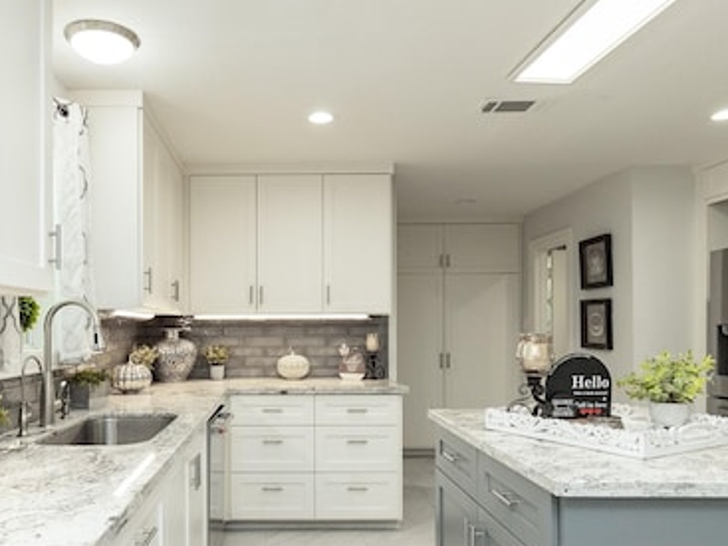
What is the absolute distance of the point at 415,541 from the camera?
11.7ft

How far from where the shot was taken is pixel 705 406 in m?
4.28

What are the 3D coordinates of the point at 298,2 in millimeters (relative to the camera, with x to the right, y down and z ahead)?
(-242, -925, 2177)

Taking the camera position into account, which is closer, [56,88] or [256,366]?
[56,88]

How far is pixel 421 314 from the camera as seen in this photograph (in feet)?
20.7

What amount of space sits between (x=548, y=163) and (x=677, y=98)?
1204mm

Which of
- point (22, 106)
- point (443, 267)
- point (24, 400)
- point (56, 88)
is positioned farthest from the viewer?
point (443, 267)

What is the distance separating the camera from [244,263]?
4.08 m

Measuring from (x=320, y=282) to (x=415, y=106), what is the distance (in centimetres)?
140

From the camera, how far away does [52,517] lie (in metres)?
1.04

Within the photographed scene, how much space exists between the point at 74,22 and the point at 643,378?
7.56 feet

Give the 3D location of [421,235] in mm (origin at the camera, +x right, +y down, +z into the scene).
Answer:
(545, -363, 6421)

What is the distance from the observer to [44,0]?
1601mm

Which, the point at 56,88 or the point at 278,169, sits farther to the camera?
the point at 278,169

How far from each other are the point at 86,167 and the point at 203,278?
1630 millimetres

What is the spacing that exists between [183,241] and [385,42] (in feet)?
6.64

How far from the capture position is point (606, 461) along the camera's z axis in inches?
67.6

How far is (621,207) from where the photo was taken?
4713mm

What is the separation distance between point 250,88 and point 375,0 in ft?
2.83

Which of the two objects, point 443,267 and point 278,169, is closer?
point 278,169

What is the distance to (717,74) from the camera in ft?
10.1

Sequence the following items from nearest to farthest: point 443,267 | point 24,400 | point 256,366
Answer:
point 24,400
point 256,366
point 443,267

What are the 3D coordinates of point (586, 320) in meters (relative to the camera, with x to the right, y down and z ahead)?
(1.72, 0.40, 5.13)
